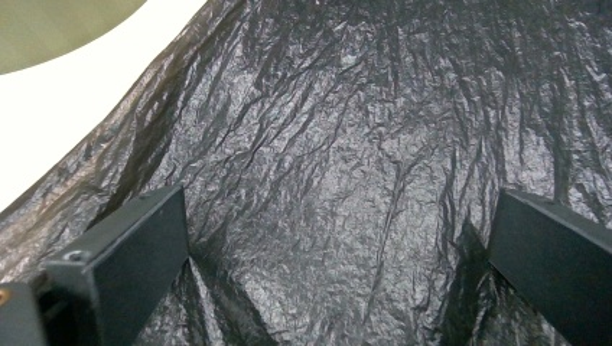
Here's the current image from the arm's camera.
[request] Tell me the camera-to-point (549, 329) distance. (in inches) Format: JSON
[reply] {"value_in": 3.2}
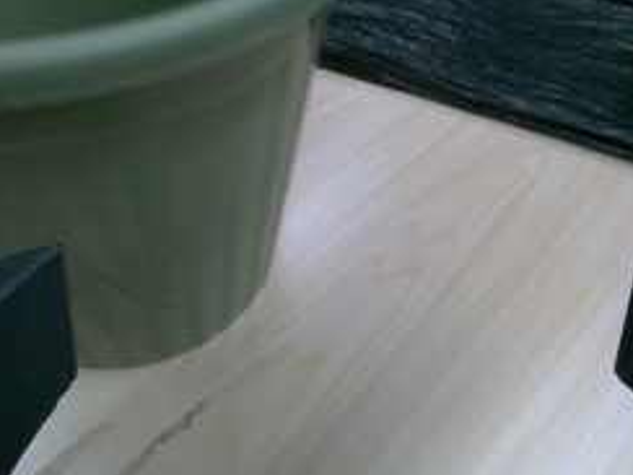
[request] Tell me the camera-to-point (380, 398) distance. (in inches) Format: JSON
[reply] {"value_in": 10.9}
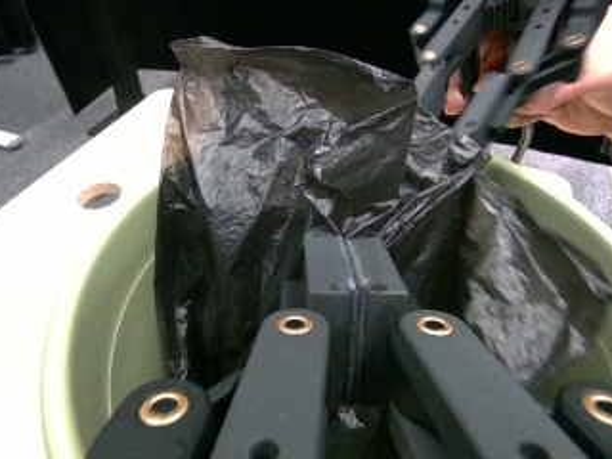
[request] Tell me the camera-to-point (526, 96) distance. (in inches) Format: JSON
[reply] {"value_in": 8.2}
